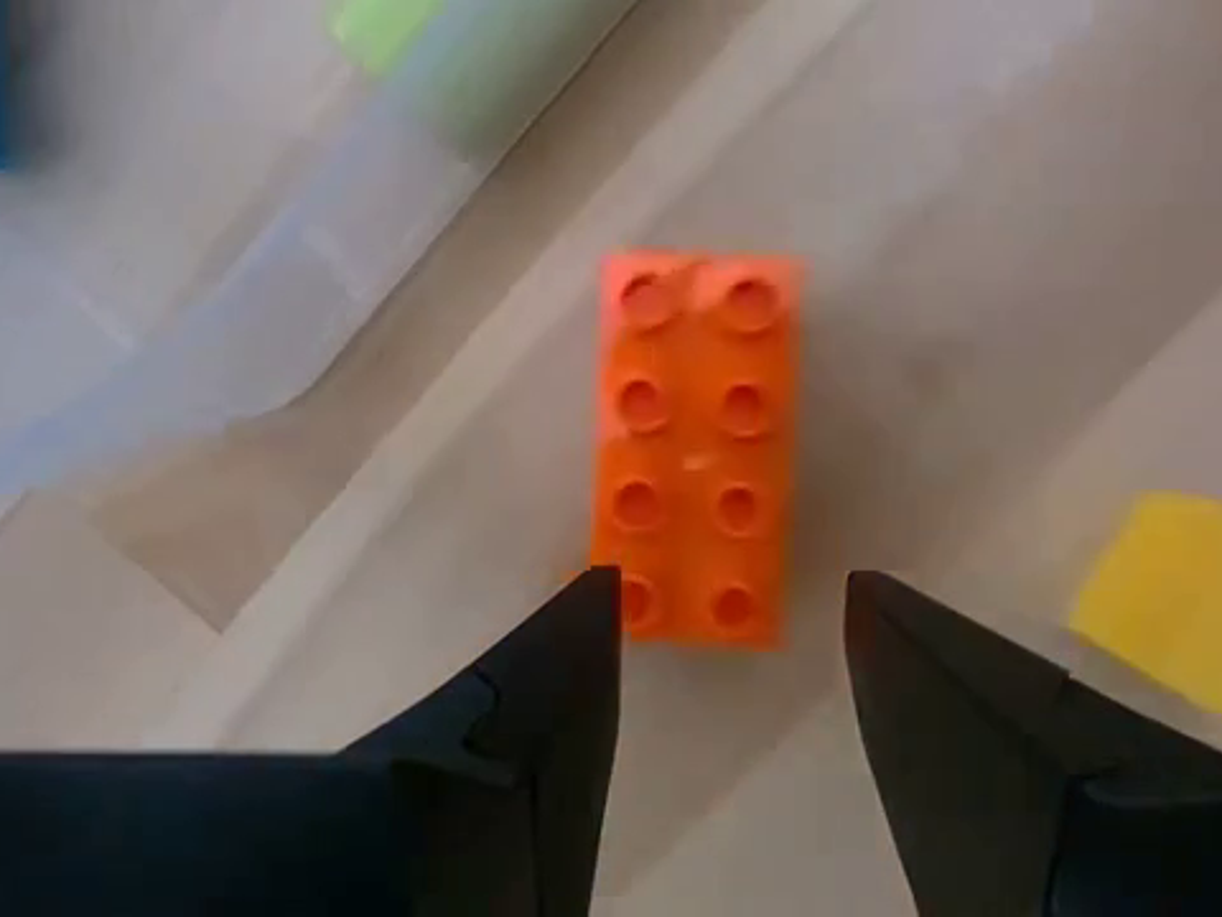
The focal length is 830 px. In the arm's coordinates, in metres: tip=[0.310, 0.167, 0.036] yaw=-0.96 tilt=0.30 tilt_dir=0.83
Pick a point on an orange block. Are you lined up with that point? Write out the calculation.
Orange block: pixel (693, 449)
Where the gripper would land: (712, 577)
Gap right in the image ~ -0.003 m
Gap up in the image ~ 0.020 m
Image right, in the arm's axes = (cos(yaw), sin(yaw)) = (cos(-0.96), sin(-0.96)) = (0.574, -0.819)
Image up, in the arm's axes = (-sin(yaw), cos(yaw)) = (0.819, 0.574)
Move = gap right * image right + gap up * image up = -0.003 * (0.574, -0.819) + 0.020 * (0.819, 0.574) = (0.015, 0.014) m
Goal = tip + move = (0.310, 0.167) + (0.015, 0.014) = (0.325, 0.181) m
Length of the move = sqrt(0.015**2 + 0.014**2) = 0.021 m
Lined up (within 0.02 m)? 0.021 >= 0.02, so no
